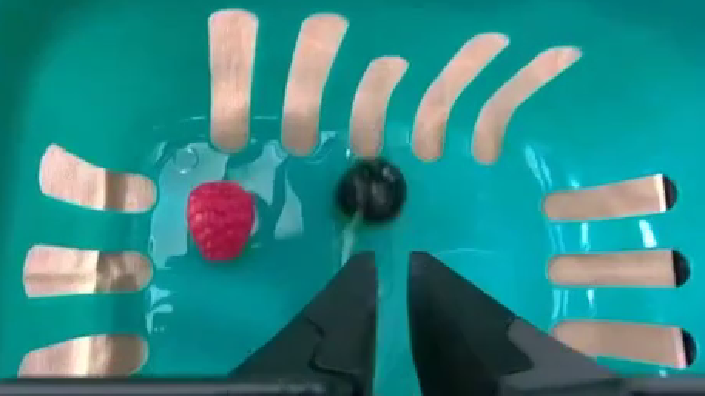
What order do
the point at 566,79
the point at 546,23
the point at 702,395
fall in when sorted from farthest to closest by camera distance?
the point at 566,79 → the point at 546,23 → the point at 702,395

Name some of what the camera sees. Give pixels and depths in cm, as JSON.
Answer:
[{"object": "red raspberry", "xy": [222, 222], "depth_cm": 17.0}, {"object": "dark berry", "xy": [369, 190], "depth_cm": 19.4}]

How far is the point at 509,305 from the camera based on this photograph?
0.21 m

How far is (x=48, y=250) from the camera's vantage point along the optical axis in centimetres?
13.3

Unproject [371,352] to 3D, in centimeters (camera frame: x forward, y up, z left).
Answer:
(7.2, -2.2, -0.3)

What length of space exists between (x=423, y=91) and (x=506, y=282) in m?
0.09

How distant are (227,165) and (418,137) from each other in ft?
0.25

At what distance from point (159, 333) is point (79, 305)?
3.0 cm

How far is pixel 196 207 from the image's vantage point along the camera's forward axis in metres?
0.17

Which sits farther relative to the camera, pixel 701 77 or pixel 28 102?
pixel 701 77

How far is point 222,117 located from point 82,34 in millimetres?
73

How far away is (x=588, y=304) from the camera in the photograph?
0.20 meters

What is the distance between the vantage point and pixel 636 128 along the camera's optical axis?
0.17 m

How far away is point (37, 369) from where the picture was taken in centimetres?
12.7

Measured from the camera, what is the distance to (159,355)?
0.17m

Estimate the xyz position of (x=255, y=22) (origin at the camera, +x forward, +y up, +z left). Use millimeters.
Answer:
(137, 49, 27)

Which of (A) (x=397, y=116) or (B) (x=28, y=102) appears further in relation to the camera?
(A) (x=397, y=116)

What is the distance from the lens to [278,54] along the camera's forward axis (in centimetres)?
15.5
